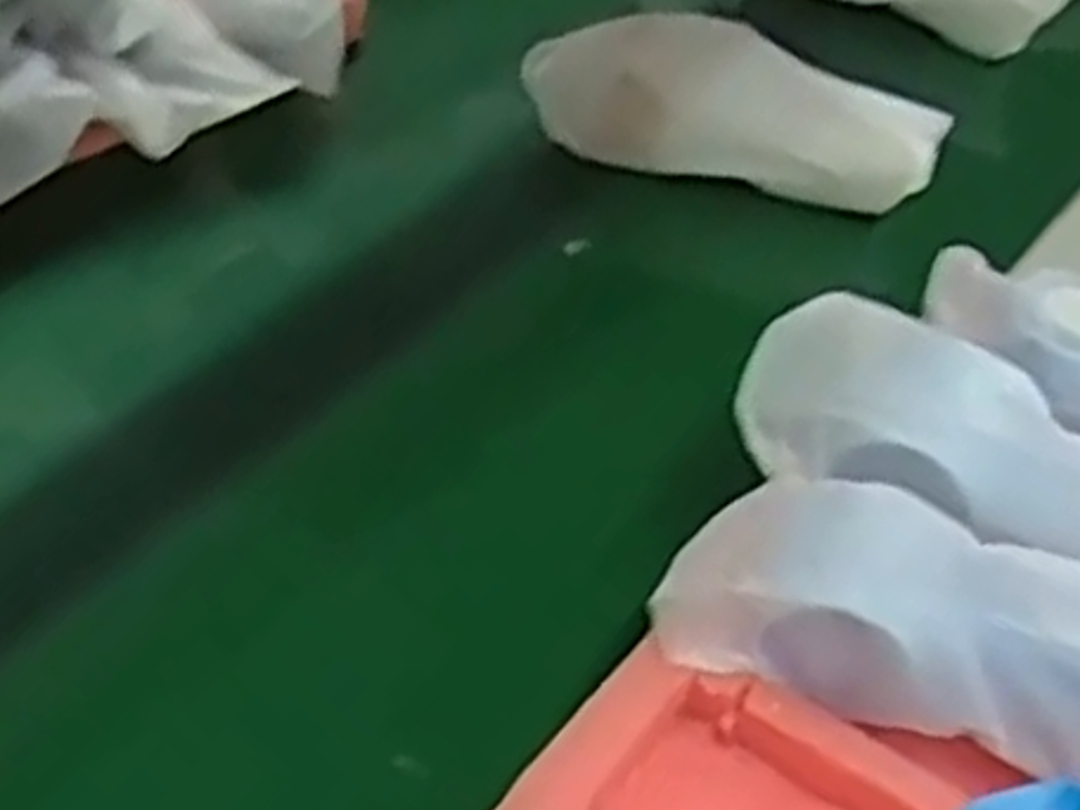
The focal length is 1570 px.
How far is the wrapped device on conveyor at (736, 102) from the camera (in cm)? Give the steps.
Edges: (521, 65), (941, 145)
True size ≈ 19.6 cm
Apparent size = sqrt((941 - 521)^2 + (145 - 65)^2) = 428 px
Depth = focal length * true size / apparent size = 1570 * 19.6 / 428 = 71.9 cm
